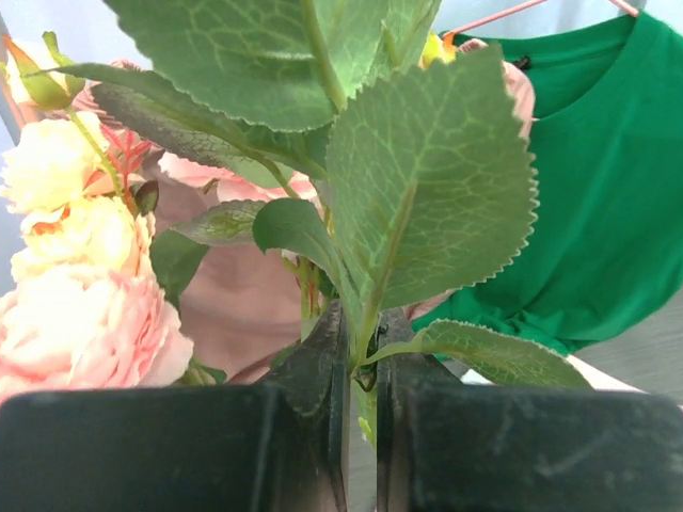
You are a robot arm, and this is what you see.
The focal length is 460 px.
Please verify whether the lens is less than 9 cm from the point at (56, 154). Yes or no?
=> No
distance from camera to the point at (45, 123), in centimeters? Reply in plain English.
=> The camera sees the point at (45, 123) at a depth of 22.1 cm.
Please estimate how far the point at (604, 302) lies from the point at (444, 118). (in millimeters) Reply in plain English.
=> Going straight from the point at (604, 302) to the point at (444, 118) covers 541 mm.
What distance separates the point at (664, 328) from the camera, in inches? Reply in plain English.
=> The camera is separated from the point at (664, 328) by 26.3 in.
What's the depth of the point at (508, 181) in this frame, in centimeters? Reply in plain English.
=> The camera sees the point at (508, 181) at a depth of 7.0 cm.
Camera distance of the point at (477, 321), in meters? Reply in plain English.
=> In this image, the depth of the point at (477, 321) is roughly 0.614 m.
